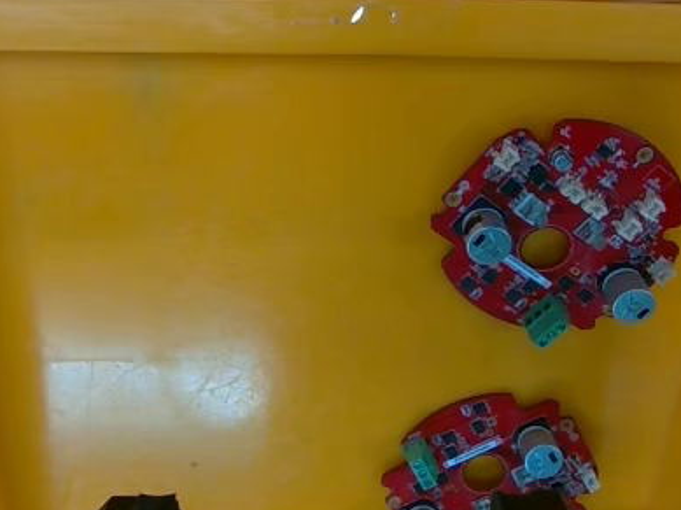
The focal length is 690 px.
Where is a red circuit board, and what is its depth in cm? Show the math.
Pixel: (611, 174)
Endpoints: (456, 287), (666, 158)
Apparent span = √((666 - 456)² + (287 - 158)²) = 246 px
Real span ≈ 9.1 cm
Depth = focal length · real span / apparent span = 690 · 9.1 / 246 = 25.5 cm
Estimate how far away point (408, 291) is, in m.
0.276
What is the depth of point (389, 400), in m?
0.296
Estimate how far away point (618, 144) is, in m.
0.242
